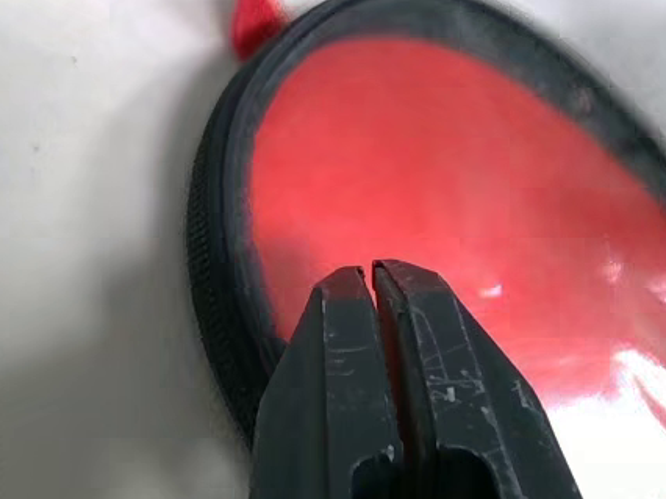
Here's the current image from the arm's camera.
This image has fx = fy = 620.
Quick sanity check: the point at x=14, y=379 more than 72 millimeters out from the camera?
Yes

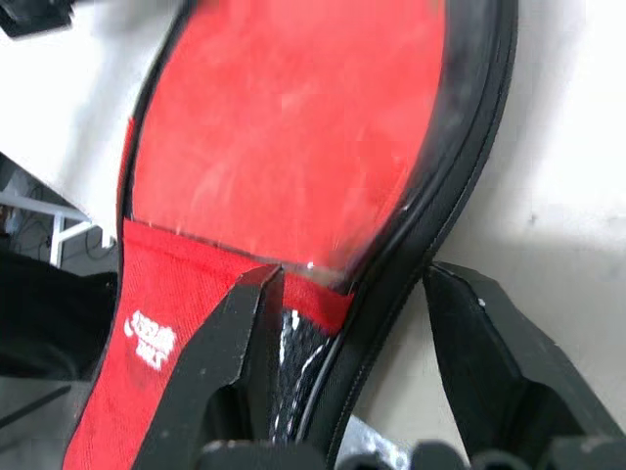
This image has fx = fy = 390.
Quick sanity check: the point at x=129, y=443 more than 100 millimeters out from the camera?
Yes

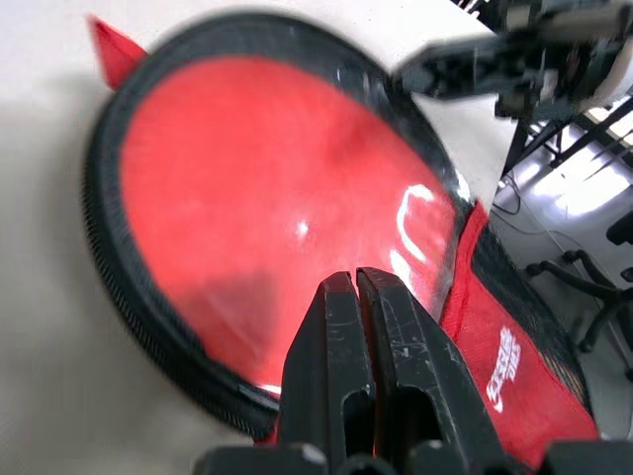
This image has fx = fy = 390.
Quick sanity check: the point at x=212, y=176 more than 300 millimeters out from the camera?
No

